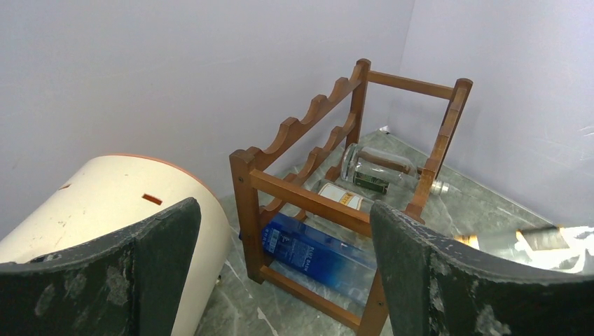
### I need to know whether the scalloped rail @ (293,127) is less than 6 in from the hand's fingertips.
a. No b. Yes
a. No

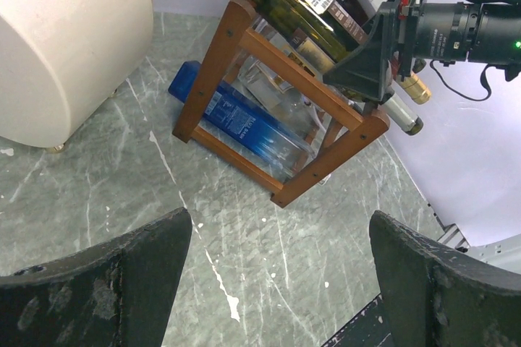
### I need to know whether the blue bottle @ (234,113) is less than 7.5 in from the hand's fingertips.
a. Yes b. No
b. No

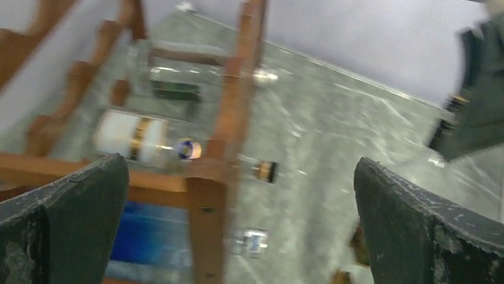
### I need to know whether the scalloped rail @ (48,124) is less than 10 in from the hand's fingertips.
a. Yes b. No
b. No

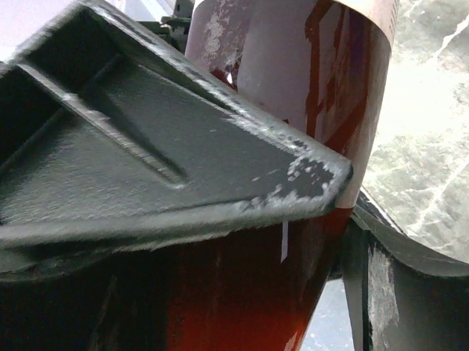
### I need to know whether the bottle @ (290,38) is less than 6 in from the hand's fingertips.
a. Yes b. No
a. Yes

